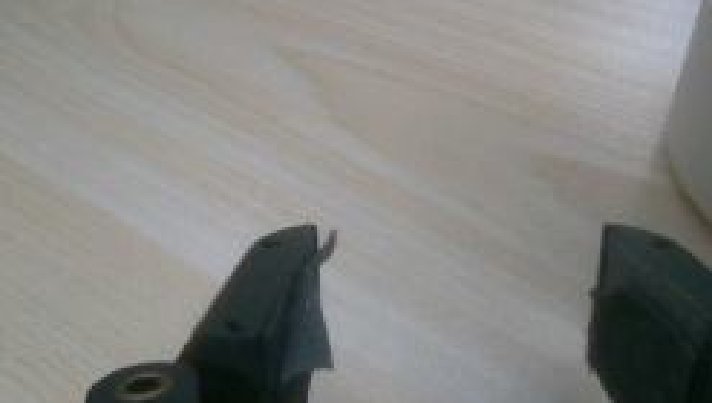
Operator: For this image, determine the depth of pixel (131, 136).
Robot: approx. 7.1 in
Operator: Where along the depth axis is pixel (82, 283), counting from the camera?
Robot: approx. 6.1 in
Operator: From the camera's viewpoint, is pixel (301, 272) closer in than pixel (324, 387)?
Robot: yes
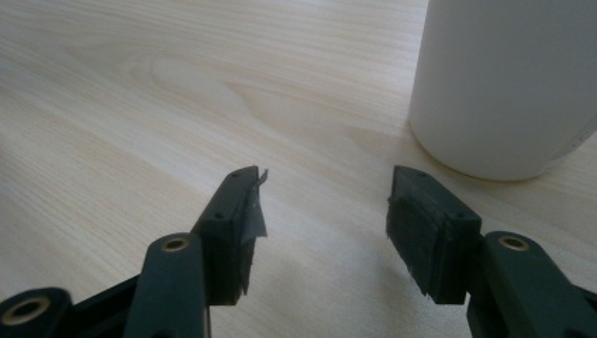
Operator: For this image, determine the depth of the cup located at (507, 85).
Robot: approx. 3.7 in
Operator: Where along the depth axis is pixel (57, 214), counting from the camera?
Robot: approx. 6.0 in
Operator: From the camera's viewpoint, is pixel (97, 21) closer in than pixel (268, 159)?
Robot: no
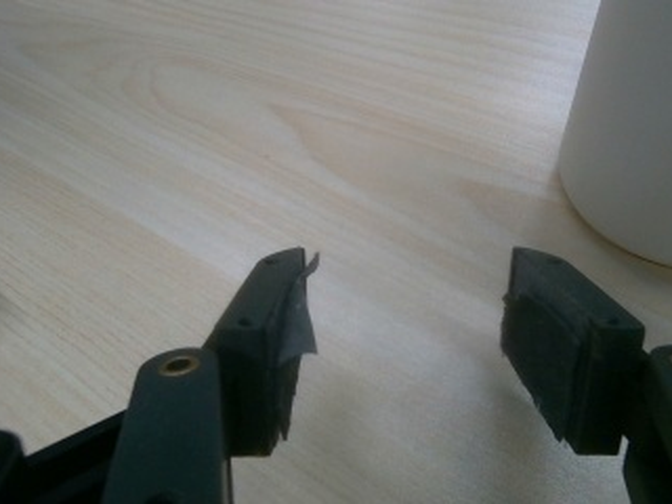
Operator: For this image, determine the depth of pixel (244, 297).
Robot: approx. 3.1 in
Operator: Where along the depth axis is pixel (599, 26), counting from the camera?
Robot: approx. 3.9 in
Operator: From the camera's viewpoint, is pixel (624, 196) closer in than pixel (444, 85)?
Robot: yes
